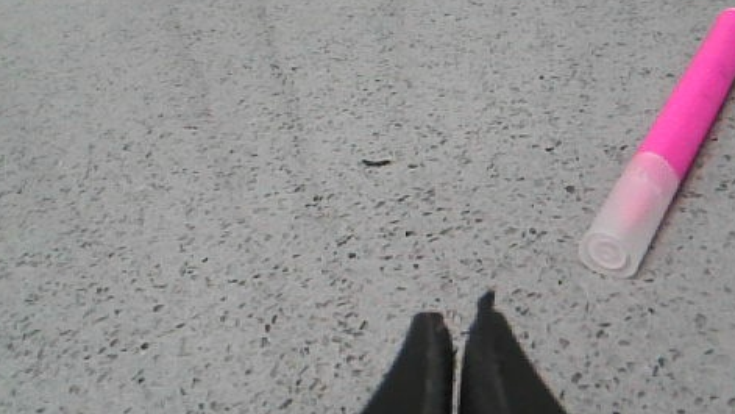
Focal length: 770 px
Prompt: how far is the magenta pen seen at (676,138) in front of gripper along the direction its pointing
A. 0.38m
B. 0.21m
C. 0.11m
D. 0.70m
Response: C

Prompt: Side of the magenta pen seen at (676,138) with respect to the end effector: left or right?
A. left
B. right
Response: B

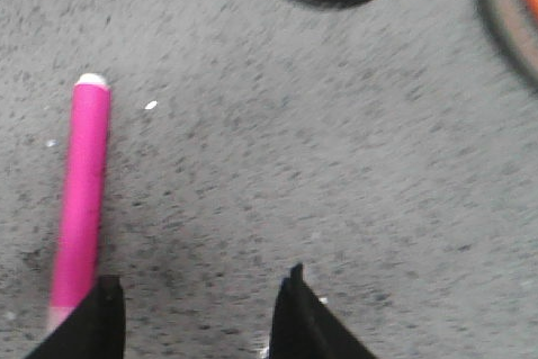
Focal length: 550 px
Prompt: how far is the pen seen at (79,206) in front of gripper along the direction its pointing
A. 0.22m
B. 0.11m
C. 0.43m
D. 0.86m
Response: B

Prompt: Side of the pen seen at (79,206) with respect to the end effector: left or right?
A. left
B. right
Response: A

